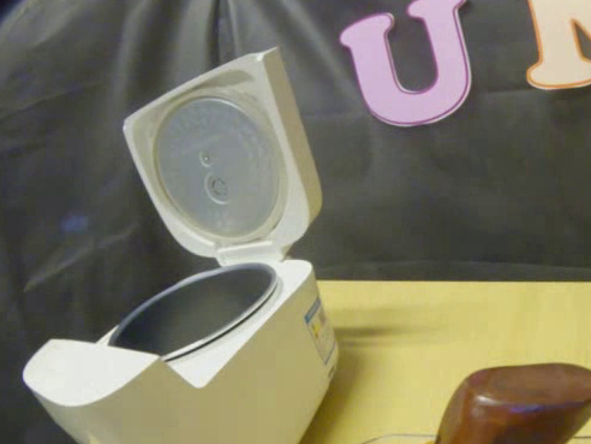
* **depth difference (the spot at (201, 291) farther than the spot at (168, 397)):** 251 mm
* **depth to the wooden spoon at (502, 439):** 54 mm
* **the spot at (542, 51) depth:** 515 mm
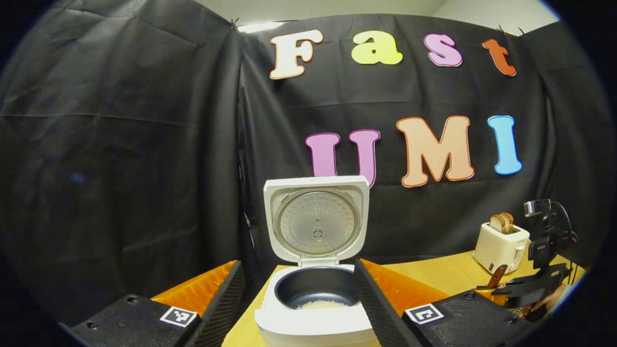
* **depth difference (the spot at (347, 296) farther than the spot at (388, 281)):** 330 mm
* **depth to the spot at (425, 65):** 685 mm
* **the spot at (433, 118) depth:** 700 mm
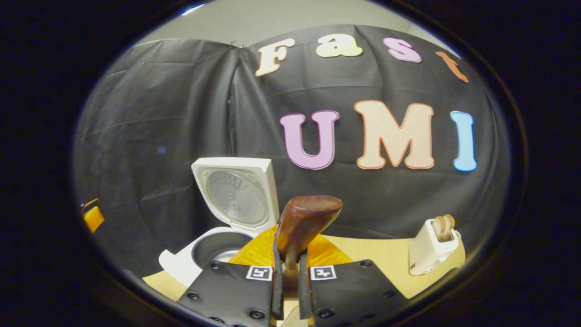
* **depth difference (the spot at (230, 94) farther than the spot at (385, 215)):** 267 mm
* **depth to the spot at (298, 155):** 675 mm
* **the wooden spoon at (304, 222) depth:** 70 mm
